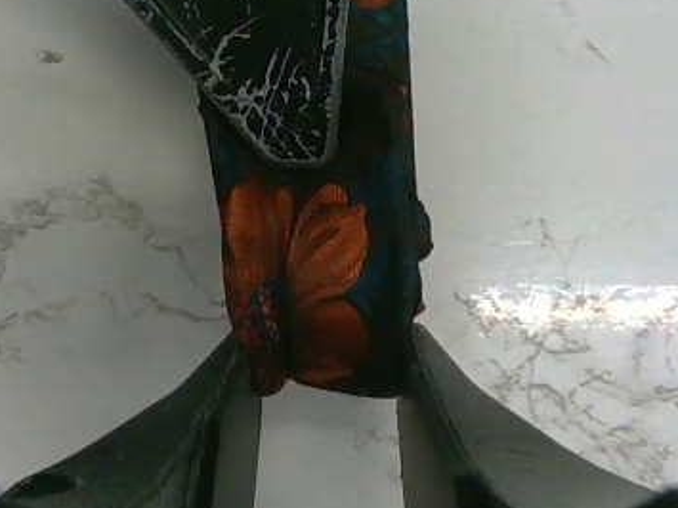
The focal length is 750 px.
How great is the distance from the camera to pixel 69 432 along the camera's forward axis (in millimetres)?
170

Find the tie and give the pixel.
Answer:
[308, 266]

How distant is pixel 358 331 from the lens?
5.04 inches

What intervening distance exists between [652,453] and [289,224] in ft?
0.323

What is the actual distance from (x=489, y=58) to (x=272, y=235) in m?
0.060

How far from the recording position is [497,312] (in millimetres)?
160

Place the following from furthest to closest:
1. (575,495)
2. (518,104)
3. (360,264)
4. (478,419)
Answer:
(518,104) > (360,264) > (478,419) > (575,495)

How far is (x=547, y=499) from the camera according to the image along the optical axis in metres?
0.070

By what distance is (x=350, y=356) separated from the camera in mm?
129

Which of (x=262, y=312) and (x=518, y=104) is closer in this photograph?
(x=262, y=312)

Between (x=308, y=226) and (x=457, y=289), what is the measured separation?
0.151ft

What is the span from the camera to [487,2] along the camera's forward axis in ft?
0.488

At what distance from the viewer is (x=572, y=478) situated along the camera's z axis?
3.01 inches

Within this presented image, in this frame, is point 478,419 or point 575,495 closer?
point 575,495

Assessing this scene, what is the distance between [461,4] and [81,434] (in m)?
0.124

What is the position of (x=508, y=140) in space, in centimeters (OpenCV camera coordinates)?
(3.5, -2.3, 15.3)

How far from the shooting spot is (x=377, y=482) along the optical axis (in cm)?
16.9

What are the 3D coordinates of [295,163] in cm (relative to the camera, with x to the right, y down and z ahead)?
(-0.7, -1.5, 12.7)
